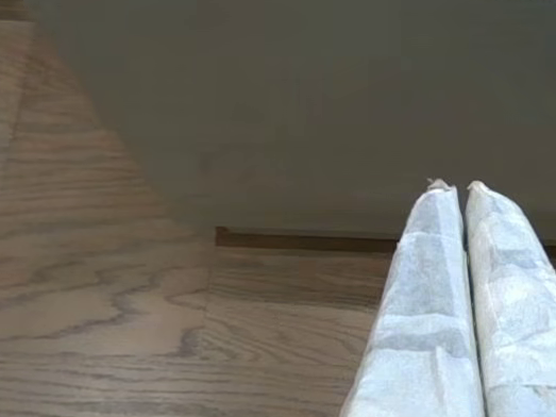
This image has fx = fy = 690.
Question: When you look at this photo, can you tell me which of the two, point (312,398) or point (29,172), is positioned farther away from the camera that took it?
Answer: Point (29,172)

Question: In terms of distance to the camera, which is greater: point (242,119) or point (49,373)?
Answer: Point (49,373)

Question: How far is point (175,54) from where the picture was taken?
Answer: About 548 mm

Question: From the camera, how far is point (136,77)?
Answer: About 586 mm

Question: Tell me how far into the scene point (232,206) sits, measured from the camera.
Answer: About 878 mm

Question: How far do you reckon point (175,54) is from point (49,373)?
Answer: About 592 mm

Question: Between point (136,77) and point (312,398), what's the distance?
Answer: About 527 mm

